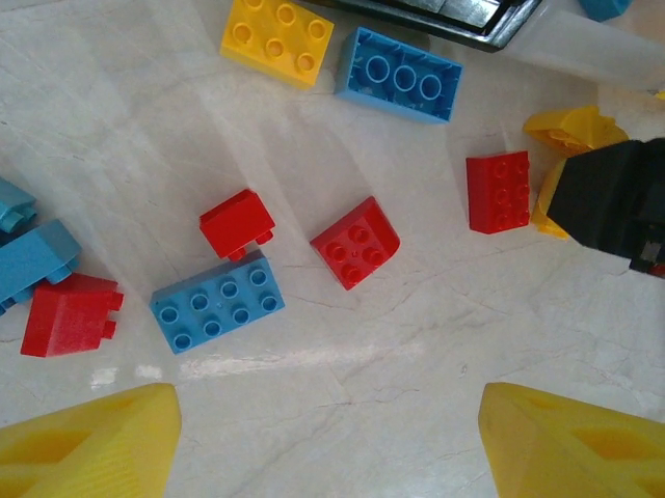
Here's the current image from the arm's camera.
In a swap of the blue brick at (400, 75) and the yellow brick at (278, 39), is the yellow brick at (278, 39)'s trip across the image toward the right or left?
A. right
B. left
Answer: A
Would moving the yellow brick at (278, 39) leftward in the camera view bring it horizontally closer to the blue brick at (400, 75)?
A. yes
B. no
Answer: B
